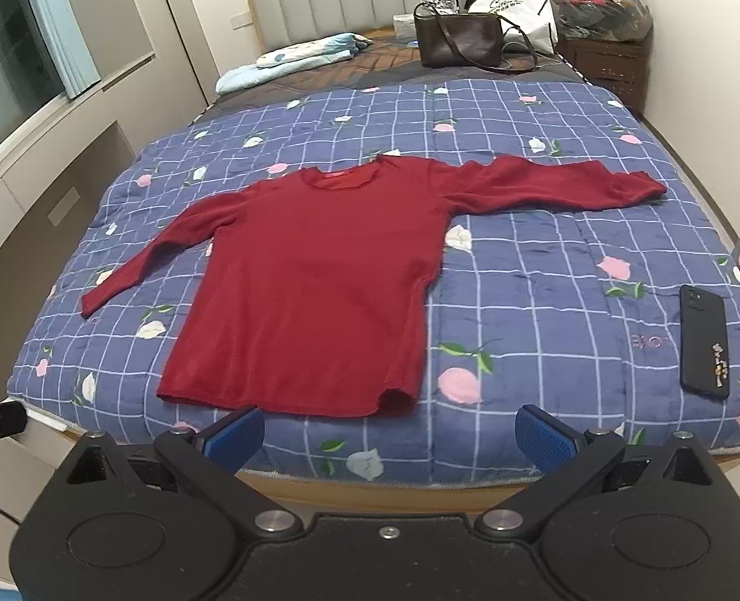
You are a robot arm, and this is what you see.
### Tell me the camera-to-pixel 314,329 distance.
about 48.9 cm

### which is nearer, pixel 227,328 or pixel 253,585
pixel 253,585

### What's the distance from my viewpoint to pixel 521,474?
about 37.1 cm

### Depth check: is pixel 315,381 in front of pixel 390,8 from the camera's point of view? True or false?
true

